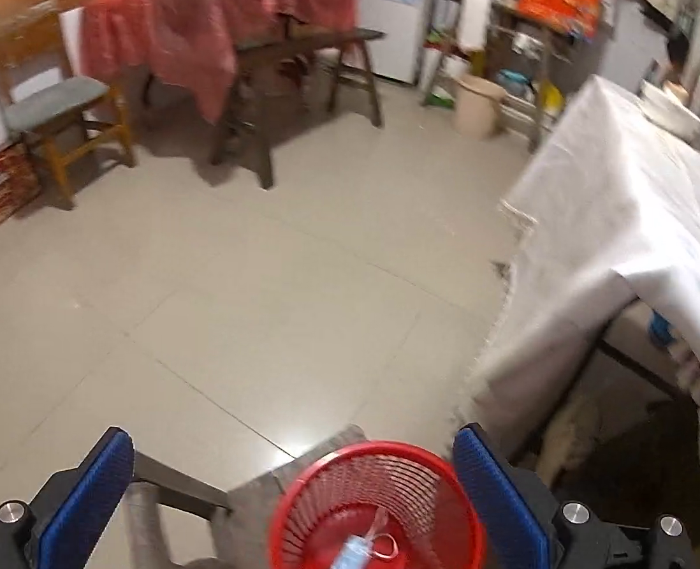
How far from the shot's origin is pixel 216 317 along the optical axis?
3.196ft

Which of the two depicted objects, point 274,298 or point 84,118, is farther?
point 84,118

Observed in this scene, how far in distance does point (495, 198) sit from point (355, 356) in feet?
3.27

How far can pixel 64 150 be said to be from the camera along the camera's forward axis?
4.429ft

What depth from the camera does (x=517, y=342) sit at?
357mm

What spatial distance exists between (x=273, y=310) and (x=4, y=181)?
4.297 feet

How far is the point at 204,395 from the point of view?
821 millimetres

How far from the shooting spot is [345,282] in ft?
3.64

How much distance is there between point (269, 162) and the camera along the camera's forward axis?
1.36 meters

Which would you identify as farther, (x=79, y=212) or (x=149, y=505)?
(x=79, y=212)

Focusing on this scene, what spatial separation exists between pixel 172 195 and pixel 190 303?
1.814ft

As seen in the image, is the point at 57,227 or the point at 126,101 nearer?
the point at 57,227

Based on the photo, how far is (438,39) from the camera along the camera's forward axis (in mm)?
2095

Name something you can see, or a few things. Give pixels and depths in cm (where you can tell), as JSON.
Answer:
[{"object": "white cloth", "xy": [632, 217]}, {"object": "red mesh basket", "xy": [377, 543]}, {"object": "wooden chair", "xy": [58, 96], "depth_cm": 101.3}, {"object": "red-draped table", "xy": [217, 20], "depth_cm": 94.9}, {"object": "small blue-and-white wrapper", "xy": [348, 562], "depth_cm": 39.2}]

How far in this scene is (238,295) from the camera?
1.03m

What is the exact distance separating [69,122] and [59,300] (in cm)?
90.2

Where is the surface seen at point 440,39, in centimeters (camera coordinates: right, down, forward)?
(61.4, -153.7, 208.0)

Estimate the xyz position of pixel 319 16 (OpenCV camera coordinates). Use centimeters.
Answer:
(-8.3, -111.7, 135.4)
